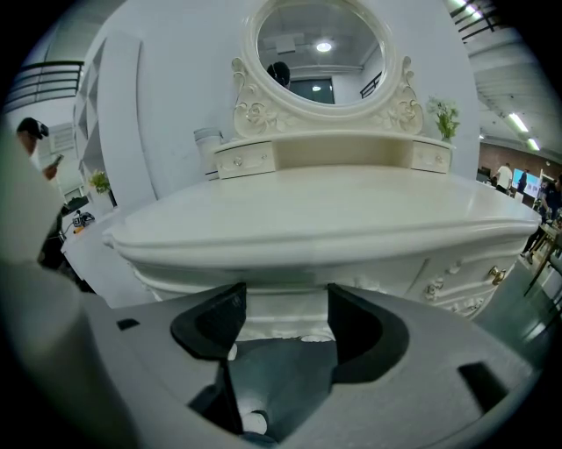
How much extra distance from the camera does point x=189, y=124 have compared with point x=248, y=120 (millimetres)?
~59 mm.
point x=326, y=192 or the white cup at x=206, y=145 nearer to camera
Point x=326, y=192.
Quick one: how much further out is point x=330, y=115 than point x=356, y=242 (millimetres)?
~261 mm.
Tell me the distance from the viewpoint to point x=326, y=245. I need it in millimetres.
~68 mm.
distance from the white cup at x=206, y=145 to point x=192, y=242 (millimetres)?
~445 mm.
